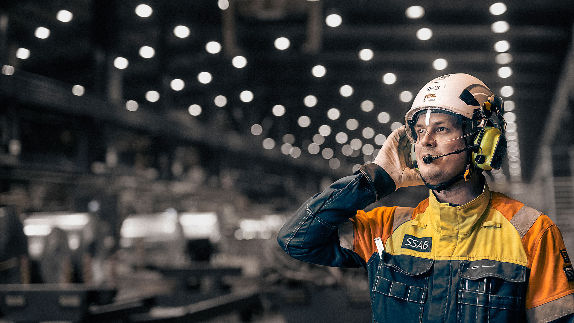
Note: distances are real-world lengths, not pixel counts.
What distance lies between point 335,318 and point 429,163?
427 cm

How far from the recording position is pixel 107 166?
11773 millimetres

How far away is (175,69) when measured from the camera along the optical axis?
521 inches

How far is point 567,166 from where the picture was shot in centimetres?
1299

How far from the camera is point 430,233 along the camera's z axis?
5.82 feet

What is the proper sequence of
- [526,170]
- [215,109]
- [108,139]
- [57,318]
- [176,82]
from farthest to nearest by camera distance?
[526,170], [215,109], [176,82], [108,139], [57,318]

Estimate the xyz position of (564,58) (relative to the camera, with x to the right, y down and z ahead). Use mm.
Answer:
(6422, -2385, 11281)

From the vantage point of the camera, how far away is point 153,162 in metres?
14.9

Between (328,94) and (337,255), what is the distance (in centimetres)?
1352

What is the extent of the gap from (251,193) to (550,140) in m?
12.2

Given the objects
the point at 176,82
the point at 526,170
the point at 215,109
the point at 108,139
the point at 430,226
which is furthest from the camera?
the point at 526,170

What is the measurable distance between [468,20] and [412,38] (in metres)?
1.31

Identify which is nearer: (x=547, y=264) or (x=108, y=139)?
(x=547, y=264)

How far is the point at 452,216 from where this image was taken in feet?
5.52

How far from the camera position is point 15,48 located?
30.9 ft

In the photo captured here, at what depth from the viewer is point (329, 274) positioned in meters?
6.32

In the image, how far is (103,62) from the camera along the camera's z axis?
11.6 meters

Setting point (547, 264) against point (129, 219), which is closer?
point (547, 264)

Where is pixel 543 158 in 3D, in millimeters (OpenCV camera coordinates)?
(6965, -93, 13203)

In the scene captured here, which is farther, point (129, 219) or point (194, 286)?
point (129, 219)

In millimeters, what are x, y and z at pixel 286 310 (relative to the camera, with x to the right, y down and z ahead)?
(-9, 1751, 5734)

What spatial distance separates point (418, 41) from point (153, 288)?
7589 mm

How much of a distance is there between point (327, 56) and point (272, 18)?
518 centimetres
